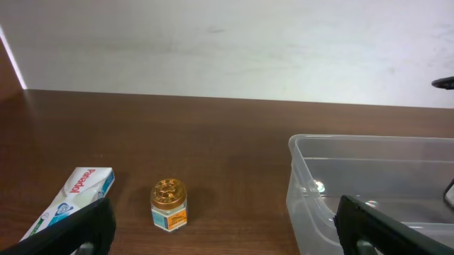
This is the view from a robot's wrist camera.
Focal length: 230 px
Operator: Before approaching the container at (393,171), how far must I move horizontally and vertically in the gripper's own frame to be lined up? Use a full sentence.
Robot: Aligning the claw with the container at (393,171) in the gripper's own frame takes 22.3 centimetres right and 11.6 centimetres down.
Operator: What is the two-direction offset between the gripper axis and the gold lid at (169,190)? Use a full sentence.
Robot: To line the gripper up with the gold lid at (169,190) in its own frame, it should move 6.7 centimetres left and 10.7 centimetres down.
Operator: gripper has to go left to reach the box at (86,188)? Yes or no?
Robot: yes
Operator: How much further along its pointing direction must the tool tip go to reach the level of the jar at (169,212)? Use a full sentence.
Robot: Looking down the gripper's axis, the fingertips are behind the jar at (169,212) by 11.6 centimetres.
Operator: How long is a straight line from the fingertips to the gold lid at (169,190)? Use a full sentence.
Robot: The gap from the gripper tips to the gold lid at (169,190) is around 18.4 centimetres.
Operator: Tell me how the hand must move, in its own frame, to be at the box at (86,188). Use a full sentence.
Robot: The hand-frame displacement from the fingertips to the box at (86,188) is 17.6 centimetres left, 11.9 centimetres down and 15.0 centimetres forward.
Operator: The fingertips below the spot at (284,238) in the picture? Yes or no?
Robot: No.
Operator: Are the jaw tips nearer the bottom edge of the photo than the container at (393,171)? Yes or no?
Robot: Yes.
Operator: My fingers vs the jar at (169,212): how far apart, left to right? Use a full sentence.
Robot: The lateral move that lines the hand up with the jar at (169,212) is 6.5 centimetres left.
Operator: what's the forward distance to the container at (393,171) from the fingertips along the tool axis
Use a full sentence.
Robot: For the fingertips to be even with the container at (393,171), the arm must advance 18.1 centimetres.
